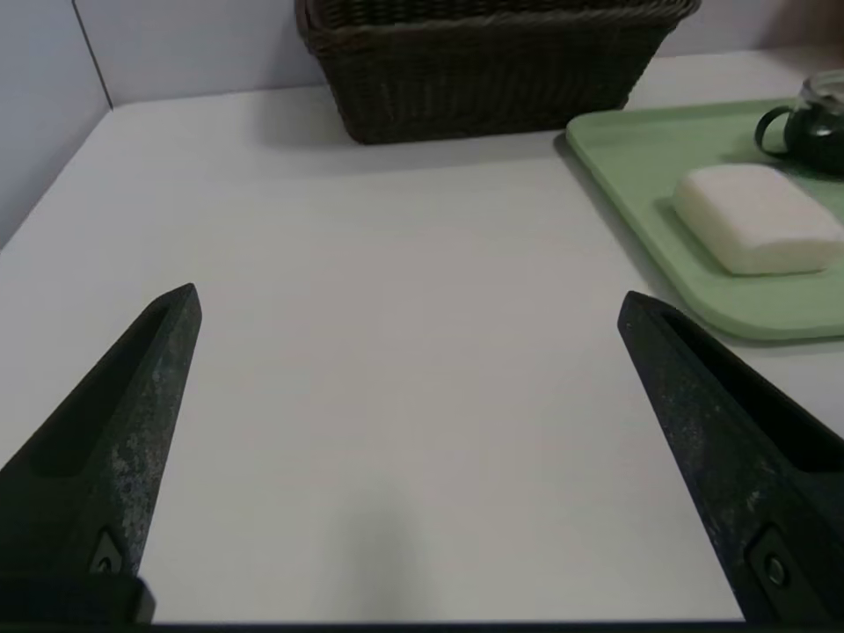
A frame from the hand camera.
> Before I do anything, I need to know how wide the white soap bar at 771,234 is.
8.5 centimetres
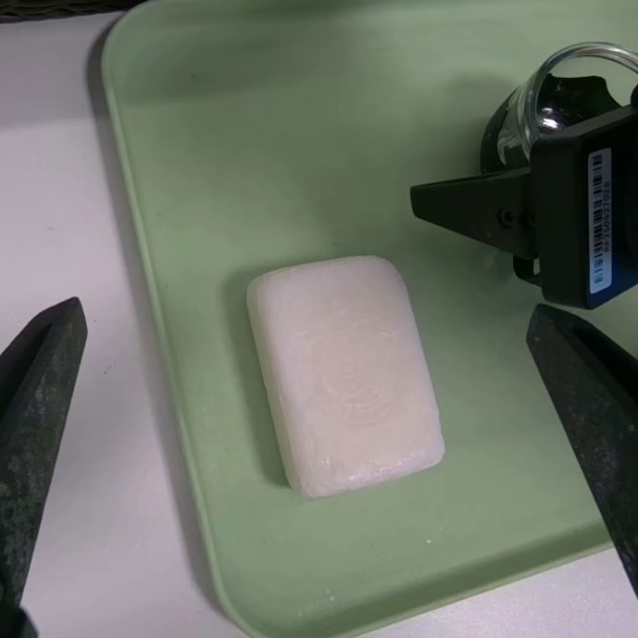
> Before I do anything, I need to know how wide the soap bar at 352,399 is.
6.2 centimetres
